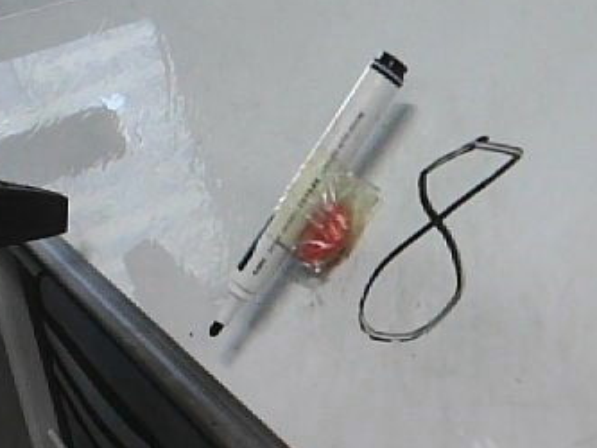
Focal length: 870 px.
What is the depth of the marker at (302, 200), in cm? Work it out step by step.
True span ≈ 14.9 cm
Endpoints: (213, 335), (397, 59)
Apparent span = √((397 − 213)² + (335 − 59)²) = 332 px
Distance = focal length × true span / apparent span = 870 × 14.9 / 332 = 39.0 cm
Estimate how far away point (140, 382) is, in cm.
44.9
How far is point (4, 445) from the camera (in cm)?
114.7
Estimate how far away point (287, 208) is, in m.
0.358
